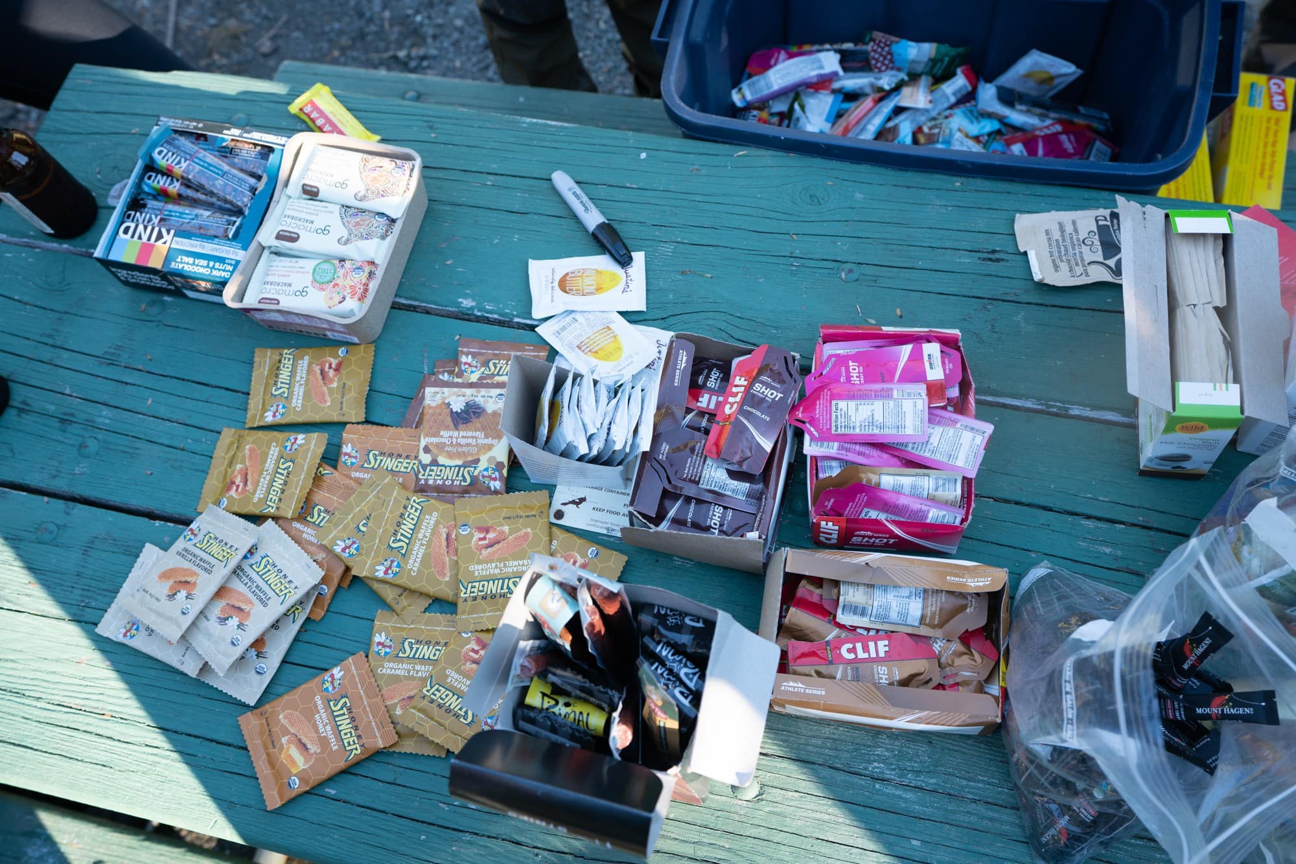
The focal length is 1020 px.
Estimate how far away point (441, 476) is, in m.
0.94
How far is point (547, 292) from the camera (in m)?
1.02
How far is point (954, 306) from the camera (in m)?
0.98
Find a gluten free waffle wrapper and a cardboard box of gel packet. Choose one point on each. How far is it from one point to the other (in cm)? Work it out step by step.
Gluten free waffle wrapper: at (253, 597), depth: about 89.3 cm
Cardboard box of gel packet: at (873, 694), depth: about 77.6 cm
Gap in the image plane: about 51.8 cm
Depth gap = 89.3 - 77.6 = 11.7 cm
Straight-line distance = sqrt(gap in the image plane^2 + depth gap^2) = sqrt(51.8^2 + 11.7^2) = 53.1 cm
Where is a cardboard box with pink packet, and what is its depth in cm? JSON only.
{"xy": [889, 439], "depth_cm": 83.3}
